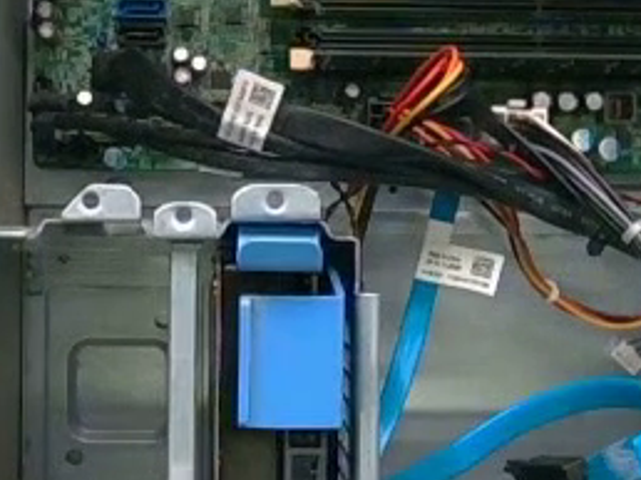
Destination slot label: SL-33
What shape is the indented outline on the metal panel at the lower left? It is a rectangle with rounded corners.
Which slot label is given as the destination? SL-33
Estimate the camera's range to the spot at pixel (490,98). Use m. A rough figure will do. Around 0.34 m
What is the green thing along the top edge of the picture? A circuit board
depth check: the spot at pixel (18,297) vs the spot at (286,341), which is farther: The spot at pixel (18,297)
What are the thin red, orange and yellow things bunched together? Electrical wires
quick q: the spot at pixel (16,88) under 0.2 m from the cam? No
